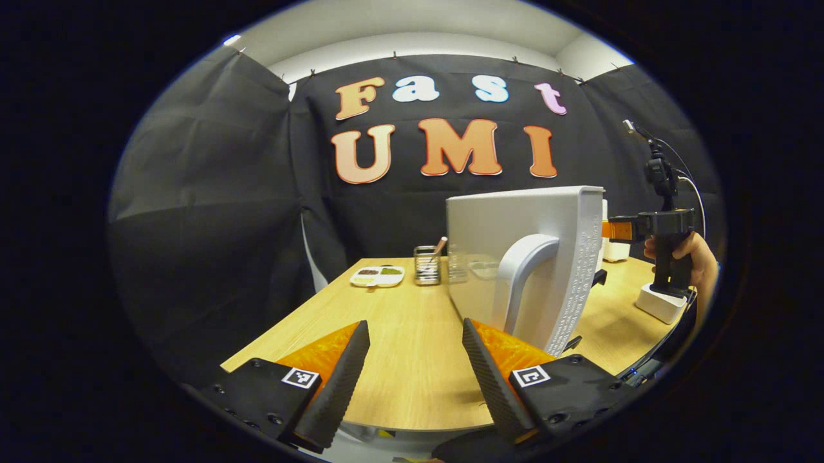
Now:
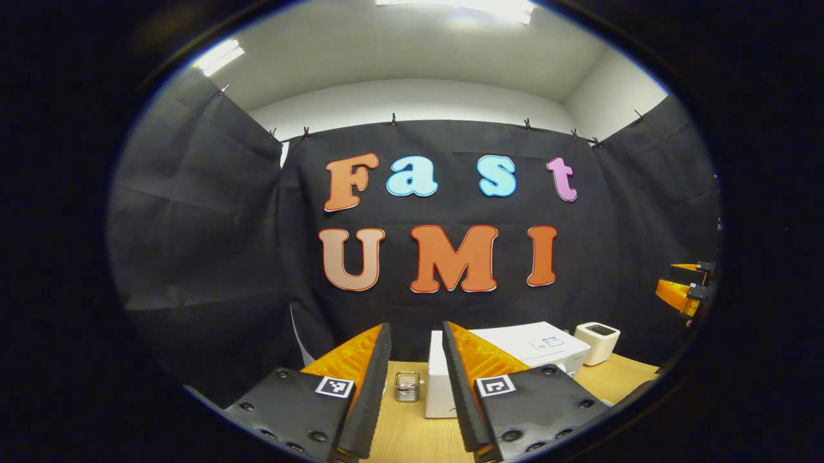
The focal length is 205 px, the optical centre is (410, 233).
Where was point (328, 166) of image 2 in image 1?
[337, 90]
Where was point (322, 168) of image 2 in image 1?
[331, 92]
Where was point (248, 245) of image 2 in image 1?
[264, 155]
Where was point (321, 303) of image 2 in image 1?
[332, 210]
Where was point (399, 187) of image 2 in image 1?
[404, 96]
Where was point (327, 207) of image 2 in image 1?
[338, 117]
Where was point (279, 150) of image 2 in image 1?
[287, 89]
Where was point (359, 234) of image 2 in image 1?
[370, 131]
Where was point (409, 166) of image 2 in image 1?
[412, 82]
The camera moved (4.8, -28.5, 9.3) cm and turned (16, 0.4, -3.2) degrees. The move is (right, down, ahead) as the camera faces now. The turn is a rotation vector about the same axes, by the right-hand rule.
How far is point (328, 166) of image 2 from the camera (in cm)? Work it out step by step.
Same point in image 1: (337, 90)
Lens distortion: too large to triangulate
Estimated depth ≈ 94.8 cm
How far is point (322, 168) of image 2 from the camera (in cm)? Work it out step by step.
Same point in image 1: (331, 92)
Lens distortion: too large to triangulate
Estimated depth ≈ 95.1 cm
